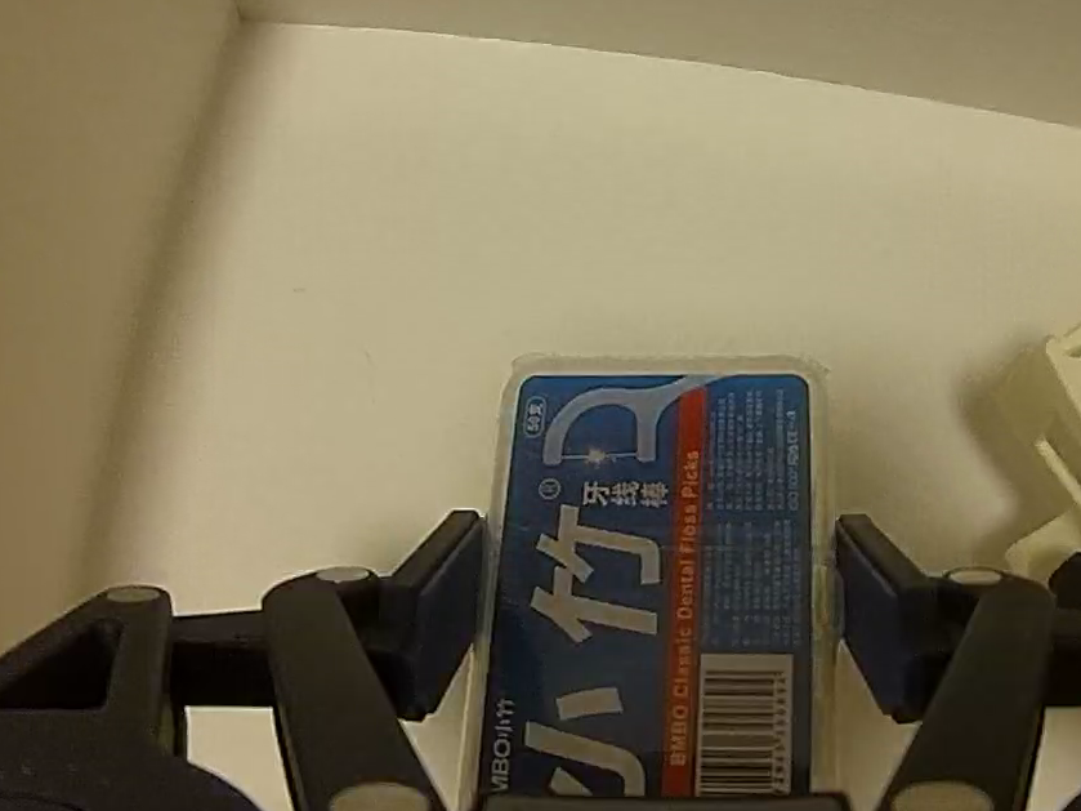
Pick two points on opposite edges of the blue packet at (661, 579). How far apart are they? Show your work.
True size ≈ 4.9 cm
Opposite edges: (494, 579), (825, 579)
Apparent size = 825 − 494 = 331 px
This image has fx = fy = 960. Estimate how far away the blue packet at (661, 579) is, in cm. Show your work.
Distance from the camera = focal length × true size ÷ apparent size = 960 × 4.9 ÷ 331 = 14.2 cm
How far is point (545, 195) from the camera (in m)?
0.241
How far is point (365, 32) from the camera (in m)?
0.254
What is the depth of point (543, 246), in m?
0.236
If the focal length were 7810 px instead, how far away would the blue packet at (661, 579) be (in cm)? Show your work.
Distance from the camera = focal length × true size ÷ apparent size = 7810 × 4.9 ÷ 331 = 115.6 cm
